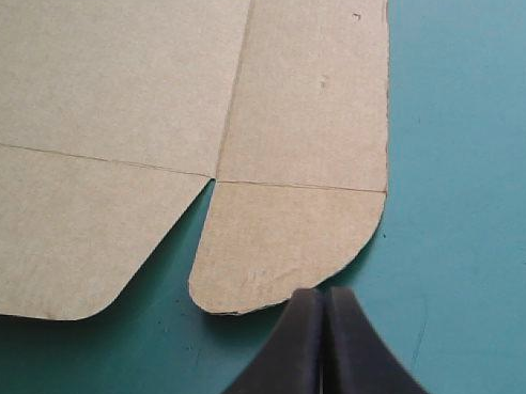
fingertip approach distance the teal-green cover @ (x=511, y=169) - 0.170 m
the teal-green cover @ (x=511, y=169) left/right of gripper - Right
